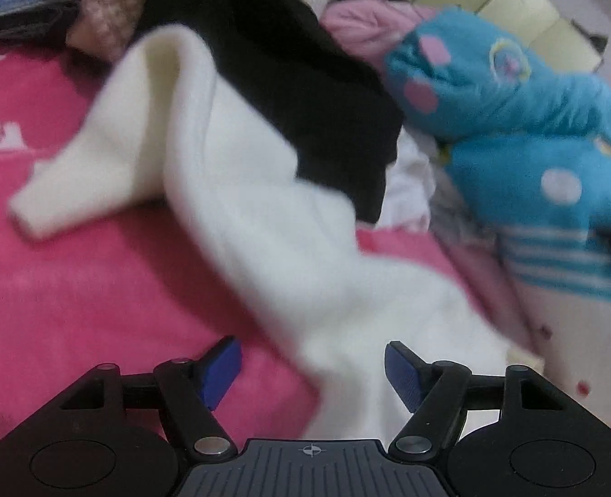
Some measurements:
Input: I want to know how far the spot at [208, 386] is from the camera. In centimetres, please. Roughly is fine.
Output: 10 centimetres
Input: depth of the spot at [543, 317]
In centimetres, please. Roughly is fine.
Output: 35 centimetres
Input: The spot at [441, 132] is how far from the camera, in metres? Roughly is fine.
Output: 0.48 metres
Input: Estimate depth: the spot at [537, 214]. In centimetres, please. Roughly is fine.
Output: 36 centimetres
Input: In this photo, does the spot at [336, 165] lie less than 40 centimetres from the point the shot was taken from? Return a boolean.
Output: True
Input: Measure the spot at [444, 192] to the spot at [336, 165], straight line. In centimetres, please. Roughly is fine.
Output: 28 centimetres
